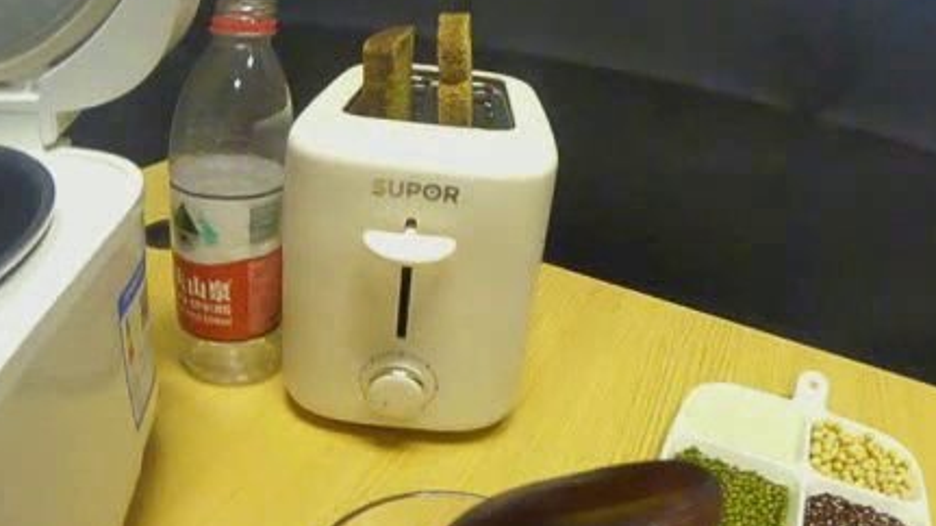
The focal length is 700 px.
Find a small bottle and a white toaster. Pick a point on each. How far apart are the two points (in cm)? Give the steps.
Small bottle: pixel (233, 114), depth ≈ 29.0 cm
White toaster: pixel (415, 194), depth ≈ 28.5 cm
Difference across the image ≈ 10.0 cm
Depth difference = 29.0 - 28.5 = 0.5 cm
Total distance = √(difference across the image² + depth difference²) = √(10.0² + 0.5²) = 10.0 cm
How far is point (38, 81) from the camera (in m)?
0.229
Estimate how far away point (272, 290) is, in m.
0.353
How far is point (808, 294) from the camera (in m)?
0.598
